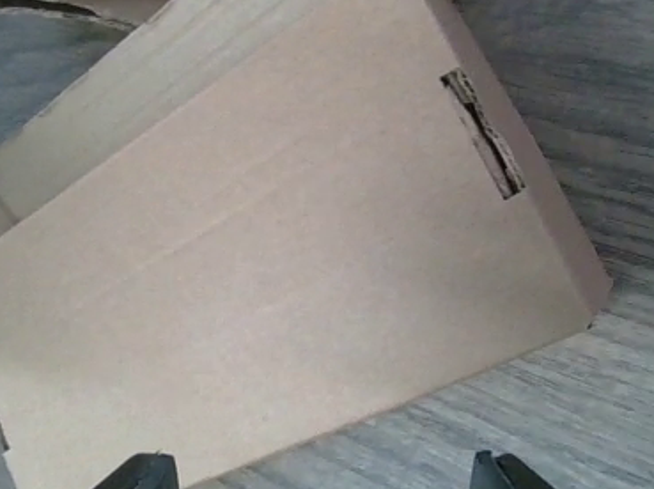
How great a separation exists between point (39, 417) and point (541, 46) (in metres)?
0.190

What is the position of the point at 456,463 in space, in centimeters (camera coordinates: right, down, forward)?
(3.7, 6.4, 20.1)

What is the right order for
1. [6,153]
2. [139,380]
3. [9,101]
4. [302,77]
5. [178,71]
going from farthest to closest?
1. [9,101]
2. [6,153]
3. [178,71]
4. [139,380]
5. [302,77]

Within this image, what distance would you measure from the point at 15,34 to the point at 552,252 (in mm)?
321

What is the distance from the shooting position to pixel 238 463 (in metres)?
0.181

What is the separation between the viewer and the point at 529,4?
0.702ft

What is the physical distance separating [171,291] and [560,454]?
0.373 feet

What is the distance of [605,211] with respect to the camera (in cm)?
19.2

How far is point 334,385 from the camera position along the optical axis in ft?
0.550

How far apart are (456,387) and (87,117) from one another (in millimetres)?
152

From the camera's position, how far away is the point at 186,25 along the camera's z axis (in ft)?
0.706

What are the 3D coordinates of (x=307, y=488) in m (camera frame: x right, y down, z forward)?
(-0.006, 0.079, 0.225)

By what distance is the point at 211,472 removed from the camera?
0.185 m

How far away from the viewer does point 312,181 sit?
165 mm

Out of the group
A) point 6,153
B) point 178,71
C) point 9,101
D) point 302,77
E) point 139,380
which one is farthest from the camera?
point 9,101

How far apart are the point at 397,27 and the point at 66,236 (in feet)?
0.366

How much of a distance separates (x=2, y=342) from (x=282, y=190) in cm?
11.1

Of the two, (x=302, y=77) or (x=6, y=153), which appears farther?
(x=6, y=153)

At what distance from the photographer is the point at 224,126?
174mm

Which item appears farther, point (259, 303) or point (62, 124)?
point (62, 124)

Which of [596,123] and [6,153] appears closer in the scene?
[596,123]

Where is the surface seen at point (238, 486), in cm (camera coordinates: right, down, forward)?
(-3.1, 8.4, 23.8)

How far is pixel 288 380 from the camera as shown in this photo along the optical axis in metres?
0.172
